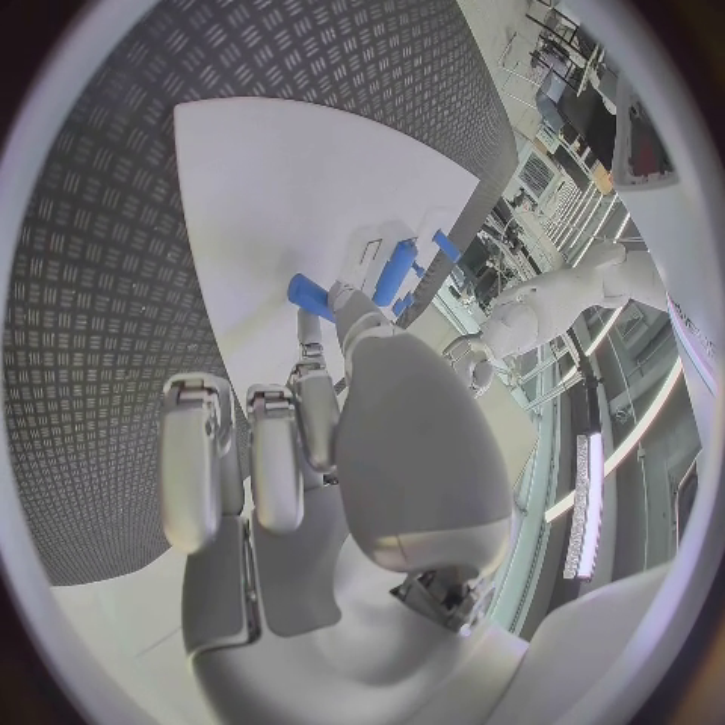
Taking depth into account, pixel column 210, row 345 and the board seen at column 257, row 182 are 8.6 centimeters apart.
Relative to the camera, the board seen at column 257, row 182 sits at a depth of 7.1 centimeters.
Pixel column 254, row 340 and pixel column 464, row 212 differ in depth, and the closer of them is pixel column 254, row 340.
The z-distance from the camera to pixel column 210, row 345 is 11.3 centimeters.
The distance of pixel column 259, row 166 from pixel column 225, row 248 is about 3.5 centimeters.
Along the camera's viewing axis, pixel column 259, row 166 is 6.7 centimeters out.
